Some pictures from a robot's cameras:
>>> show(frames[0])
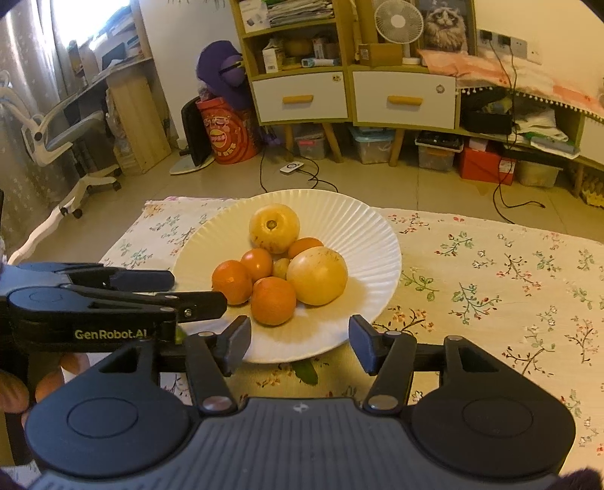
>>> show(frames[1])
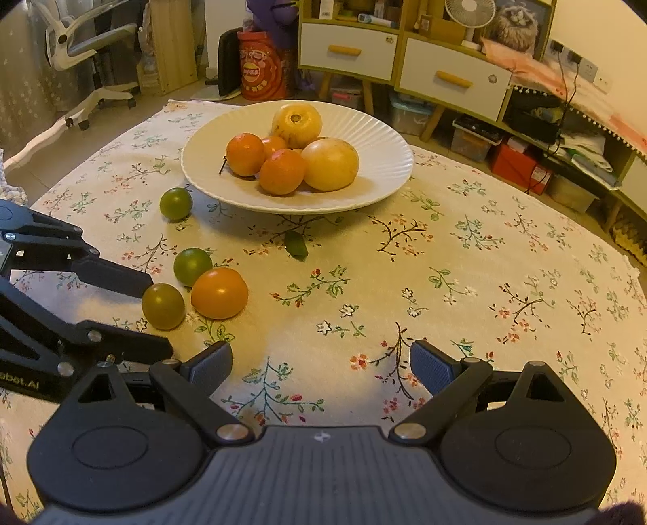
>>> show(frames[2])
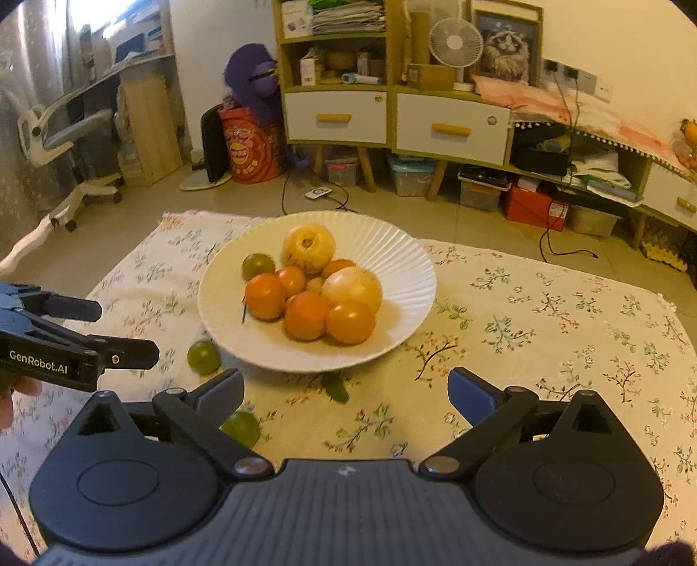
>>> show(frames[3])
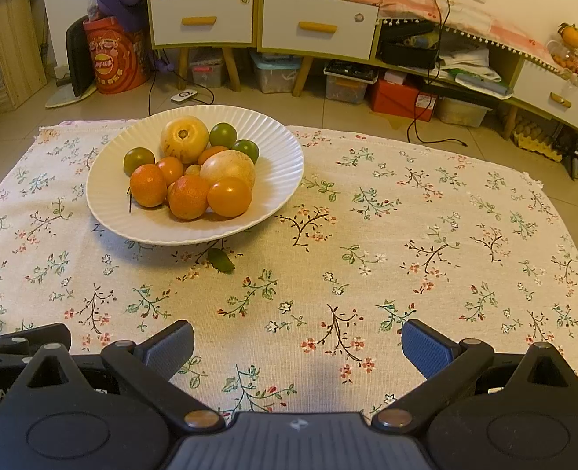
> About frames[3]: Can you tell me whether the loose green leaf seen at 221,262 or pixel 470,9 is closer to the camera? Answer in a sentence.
The loose green leaf seen at 221,262 and pixel 470,9 differ in depth, and the closer of them is the loose green leaf seen at 221,262.
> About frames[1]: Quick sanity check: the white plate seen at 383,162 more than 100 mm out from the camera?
yes
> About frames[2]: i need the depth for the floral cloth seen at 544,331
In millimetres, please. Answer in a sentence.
In camera coordinates, the floral cloth seen at 544,331 has a depth of 263 mm.
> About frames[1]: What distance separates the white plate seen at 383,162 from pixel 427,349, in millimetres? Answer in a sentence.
The 3D distance between the white plate seen at 383,162 and pixel 427,349 comes to 194 mm.
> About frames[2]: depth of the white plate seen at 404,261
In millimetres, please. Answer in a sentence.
The camera's distance to the white plate seen at 404,261 comes out to 302 mm.
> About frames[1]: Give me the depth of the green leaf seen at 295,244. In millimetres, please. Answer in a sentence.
The camera is separated from the green leaf seen at 295,244 by 228 mm.
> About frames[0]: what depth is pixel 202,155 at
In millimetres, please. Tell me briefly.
The camera is separated from pixel 202,155 by 1290 mm.
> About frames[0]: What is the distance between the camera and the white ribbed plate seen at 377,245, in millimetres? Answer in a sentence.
The white ribbed plate seen at 377,245 appears at a camera distance of 246 mm.
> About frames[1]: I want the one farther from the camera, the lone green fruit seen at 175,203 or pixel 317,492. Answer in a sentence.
Of the lone green fruit seen at 175,203 and pixel 317,492, the more distant from the viewpoint is the lone green fruit seen at 175,203.
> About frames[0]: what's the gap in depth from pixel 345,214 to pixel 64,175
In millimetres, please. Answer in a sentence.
The distance from the camera to pixel 64,175 exceeds that to pixel 345,214 by 1100 mm.
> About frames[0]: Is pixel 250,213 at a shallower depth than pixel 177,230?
yes
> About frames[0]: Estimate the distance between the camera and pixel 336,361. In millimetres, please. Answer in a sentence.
Seen from the camera, pixel 336,361 lies at a depth of 205 mm.
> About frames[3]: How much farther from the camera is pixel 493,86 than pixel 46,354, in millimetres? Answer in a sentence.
The depth gap between pixel 46,354 and the farther pixel 493,86 is 816 mm.
